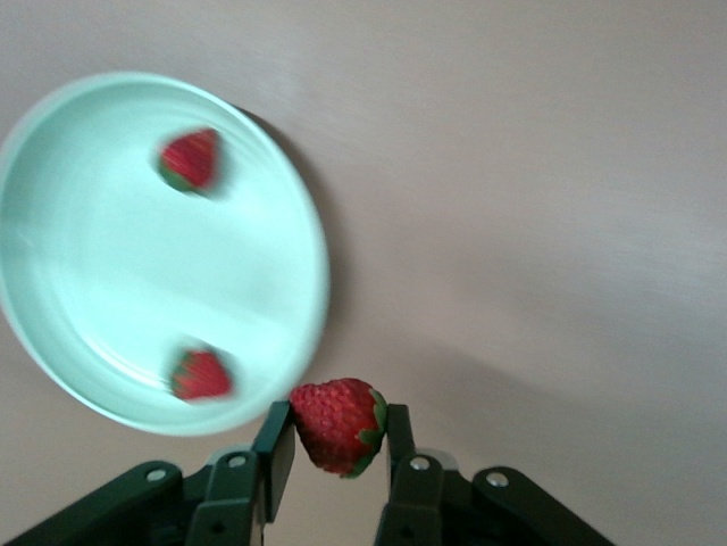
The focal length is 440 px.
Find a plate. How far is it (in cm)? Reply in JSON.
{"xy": [80, 249], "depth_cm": 26.7}
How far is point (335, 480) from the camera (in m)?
0.28
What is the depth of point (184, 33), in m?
0.24
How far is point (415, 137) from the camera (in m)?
0.23
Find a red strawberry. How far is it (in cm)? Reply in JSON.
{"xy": [336, 423], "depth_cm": 13.7}
